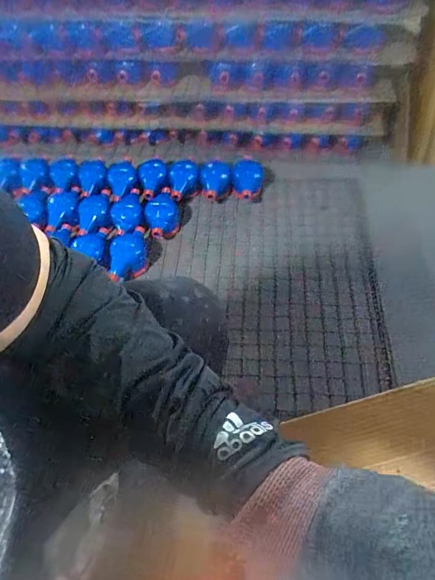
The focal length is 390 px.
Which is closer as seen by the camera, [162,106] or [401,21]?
[401,21]

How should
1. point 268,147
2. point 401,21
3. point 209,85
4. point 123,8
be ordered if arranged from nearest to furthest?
point 401,21 < point 123,8 < point 209,85 < point 268,147

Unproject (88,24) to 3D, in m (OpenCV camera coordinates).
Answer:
(-0.314, -0.646, 0.954)

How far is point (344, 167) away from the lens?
112.8 cm

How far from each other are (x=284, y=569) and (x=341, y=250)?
874 millimetres

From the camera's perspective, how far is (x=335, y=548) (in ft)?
0.595

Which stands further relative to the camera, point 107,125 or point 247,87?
point 107,125

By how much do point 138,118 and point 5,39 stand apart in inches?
14.86

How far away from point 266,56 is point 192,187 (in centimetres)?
37.2

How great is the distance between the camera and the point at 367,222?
3.437 ft

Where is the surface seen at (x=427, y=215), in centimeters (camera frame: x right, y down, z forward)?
(53.8, -19.1, 100.3)

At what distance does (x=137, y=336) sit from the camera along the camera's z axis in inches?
10.71

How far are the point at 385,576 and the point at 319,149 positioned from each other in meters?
1.128

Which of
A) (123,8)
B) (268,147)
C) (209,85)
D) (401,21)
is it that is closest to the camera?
(401,21)

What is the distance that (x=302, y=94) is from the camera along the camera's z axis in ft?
3.351

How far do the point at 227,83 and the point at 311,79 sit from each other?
21.1cm

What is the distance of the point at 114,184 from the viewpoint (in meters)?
1.113

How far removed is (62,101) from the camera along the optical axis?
1.159m

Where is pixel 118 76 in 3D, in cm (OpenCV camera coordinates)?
(-26.8, -58.1, 106.7)

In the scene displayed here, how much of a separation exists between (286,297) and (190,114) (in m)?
0.660

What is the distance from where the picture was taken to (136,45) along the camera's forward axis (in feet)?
3.286

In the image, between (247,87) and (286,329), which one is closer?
(286,329)

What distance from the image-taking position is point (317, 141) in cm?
112.6
